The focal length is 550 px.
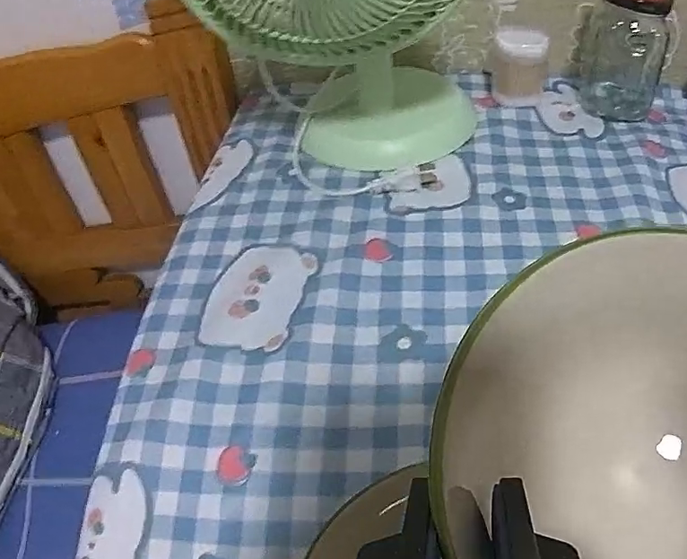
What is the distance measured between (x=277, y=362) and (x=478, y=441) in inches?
9.33

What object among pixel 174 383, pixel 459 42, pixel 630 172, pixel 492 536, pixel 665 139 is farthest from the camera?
pixel 459 42

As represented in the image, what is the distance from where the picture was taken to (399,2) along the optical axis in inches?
12.97

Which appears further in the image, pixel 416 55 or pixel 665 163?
pixel 416 55

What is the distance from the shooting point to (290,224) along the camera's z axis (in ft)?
1.430

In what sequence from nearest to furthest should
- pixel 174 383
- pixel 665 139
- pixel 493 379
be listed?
pixel 493 379 < pixel 174 383 < pixel 665 139

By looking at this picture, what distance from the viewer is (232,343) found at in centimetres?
36.1

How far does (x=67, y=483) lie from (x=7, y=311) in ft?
0.966

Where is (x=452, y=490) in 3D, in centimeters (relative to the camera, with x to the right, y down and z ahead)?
(2.1, 4.3, 10.5)

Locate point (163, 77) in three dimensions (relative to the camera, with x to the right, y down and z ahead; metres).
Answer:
(-0.210, -0.227, 0.571)

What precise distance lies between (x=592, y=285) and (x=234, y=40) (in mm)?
345

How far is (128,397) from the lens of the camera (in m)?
0.347

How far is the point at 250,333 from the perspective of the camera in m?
0.365

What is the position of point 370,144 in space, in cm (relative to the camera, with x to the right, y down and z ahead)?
(2.1, -11.6, 46.6)

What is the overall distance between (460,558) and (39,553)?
70.9cm

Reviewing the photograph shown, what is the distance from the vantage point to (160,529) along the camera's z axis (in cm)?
28.1

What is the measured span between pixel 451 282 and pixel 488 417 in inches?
9.99

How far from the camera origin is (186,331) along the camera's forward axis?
376mm

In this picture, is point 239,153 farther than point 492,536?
Yes

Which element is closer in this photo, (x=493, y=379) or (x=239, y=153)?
(x=493, y=379)

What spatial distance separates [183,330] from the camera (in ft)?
1.241

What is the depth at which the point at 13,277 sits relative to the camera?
80.7 cm

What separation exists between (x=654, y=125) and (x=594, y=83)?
3.07 inches
